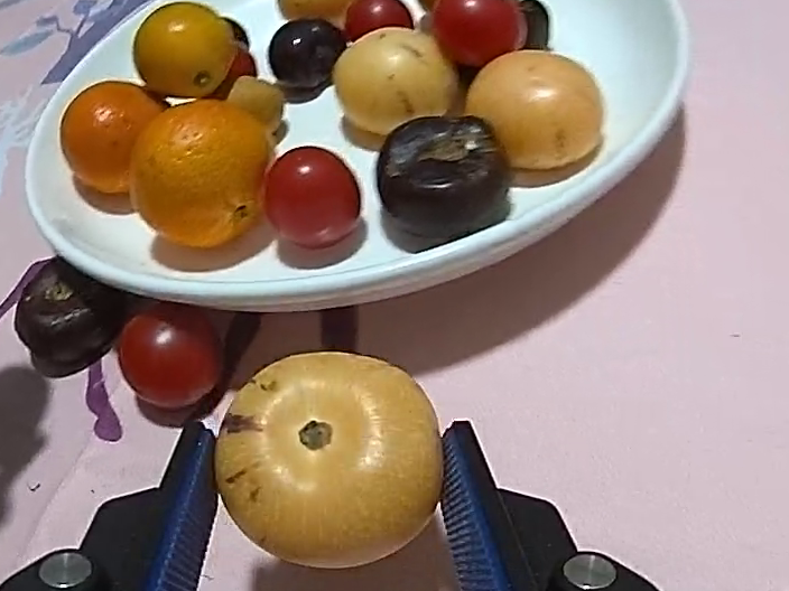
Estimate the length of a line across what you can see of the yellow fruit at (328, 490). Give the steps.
Actual span ≈ 3.8 cm
Edge pixels: (328, 352), (328, 569)
Span in the image = 569 - 352 = 217 px
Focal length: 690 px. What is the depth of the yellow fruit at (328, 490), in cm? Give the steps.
Depth = focal length × actual span / span in the image = 690 × 3.8 / 217 = 12.1 cm
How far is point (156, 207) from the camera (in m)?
0.205
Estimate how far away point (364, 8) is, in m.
0.265
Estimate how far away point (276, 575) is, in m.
0.155
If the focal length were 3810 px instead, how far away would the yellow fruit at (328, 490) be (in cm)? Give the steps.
Depth = focal length × actual span / span in the image = 3810 × 3.8 / 217 = 66.7 cm
